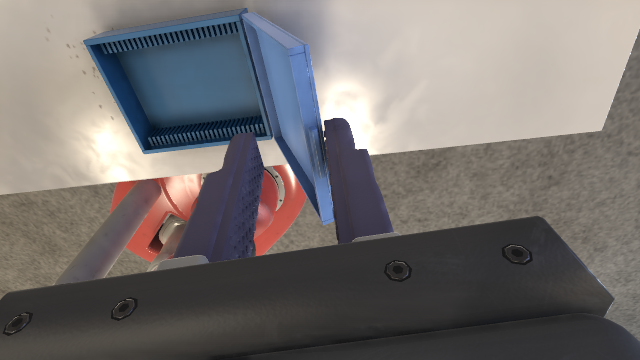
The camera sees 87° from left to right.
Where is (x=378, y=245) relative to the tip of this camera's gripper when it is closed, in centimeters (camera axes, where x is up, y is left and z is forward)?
(-2.8, -2.3, -8.6)

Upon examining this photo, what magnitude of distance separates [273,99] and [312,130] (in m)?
0.11

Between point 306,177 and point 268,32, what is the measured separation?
8.4 cm

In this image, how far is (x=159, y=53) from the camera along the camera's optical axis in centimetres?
23.9

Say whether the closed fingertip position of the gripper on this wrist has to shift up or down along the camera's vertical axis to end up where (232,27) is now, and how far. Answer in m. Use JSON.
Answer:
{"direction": "up", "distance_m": 0.080}

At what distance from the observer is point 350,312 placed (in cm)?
5.4

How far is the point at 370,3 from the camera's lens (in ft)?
0.71

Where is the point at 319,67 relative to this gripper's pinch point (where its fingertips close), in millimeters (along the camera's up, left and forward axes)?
(65, -12, 91)

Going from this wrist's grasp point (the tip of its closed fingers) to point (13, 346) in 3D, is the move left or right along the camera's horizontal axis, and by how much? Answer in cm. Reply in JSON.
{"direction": "left", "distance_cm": 4.2}

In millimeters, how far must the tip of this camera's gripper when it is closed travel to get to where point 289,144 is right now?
78

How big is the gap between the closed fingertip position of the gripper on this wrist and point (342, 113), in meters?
0.12

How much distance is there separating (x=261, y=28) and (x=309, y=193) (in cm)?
8.6

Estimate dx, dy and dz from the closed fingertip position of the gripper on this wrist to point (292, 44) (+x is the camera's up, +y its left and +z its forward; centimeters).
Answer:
(3.4, -0.2, -2.9)

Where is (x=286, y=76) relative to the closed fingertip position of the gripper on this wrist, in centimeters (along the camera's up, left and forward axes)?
(3.5, 0.4, 1.4)

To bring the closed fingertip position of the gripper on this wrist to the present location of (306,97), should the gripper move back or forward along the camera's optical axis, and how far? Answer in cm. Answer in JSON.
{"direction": "back", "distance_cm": 2.1}

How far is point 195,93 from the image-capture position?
25.6 centimetres

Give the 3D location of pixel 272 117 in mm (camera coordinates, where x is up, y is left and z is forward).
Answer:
(44, 34, 238)

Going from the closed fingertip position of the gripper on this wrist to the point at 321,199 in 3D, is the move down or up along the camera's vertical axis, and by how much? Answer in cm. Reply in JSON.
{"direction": "down", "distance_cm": 2.5}

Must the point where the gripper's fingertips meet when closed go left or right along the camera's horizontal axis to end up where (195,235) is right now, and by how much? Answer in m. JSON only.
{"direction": "left", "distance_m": 0.023}

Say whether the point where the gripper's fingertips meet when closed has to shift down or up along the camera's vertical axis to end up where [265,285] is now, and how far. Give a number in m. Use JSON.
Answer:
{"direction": "down", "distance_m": 0.035}
